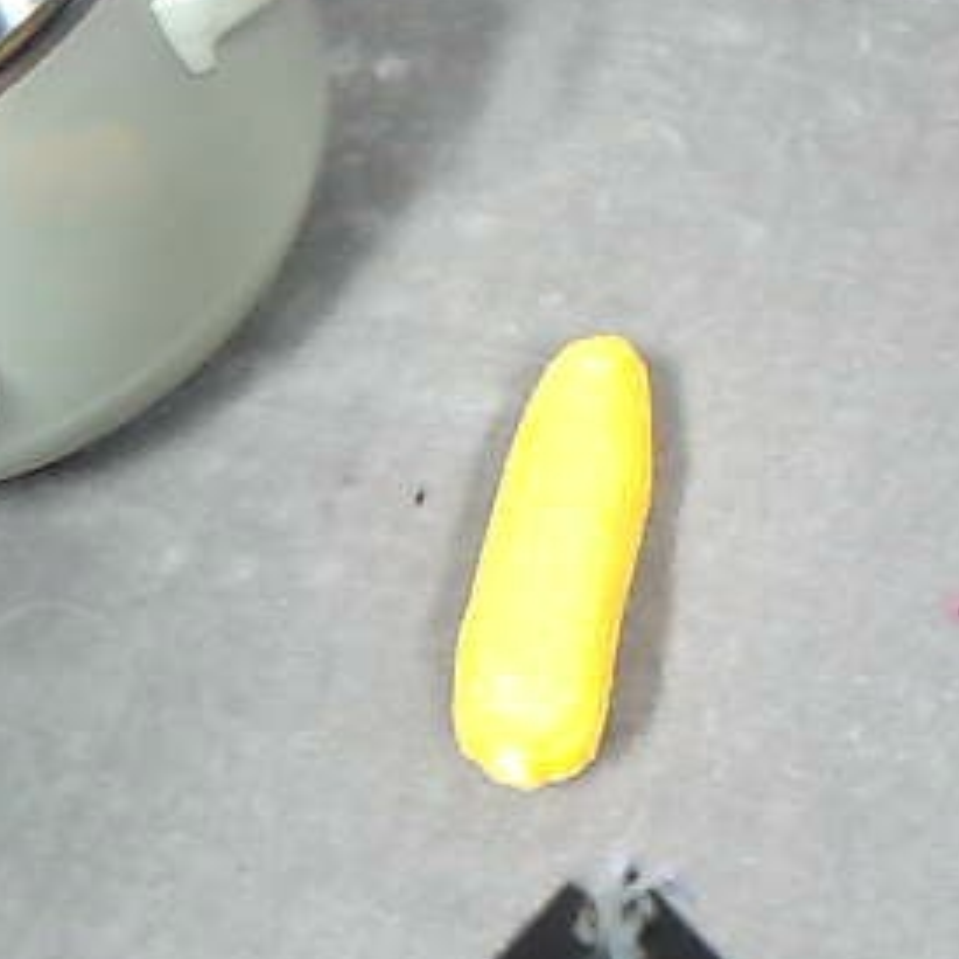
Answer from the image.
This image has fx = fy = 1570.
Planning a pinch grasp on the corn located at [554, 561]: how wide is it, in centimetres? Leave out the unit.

4.3

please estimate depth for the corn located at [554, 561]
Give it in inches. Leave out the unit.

16.0

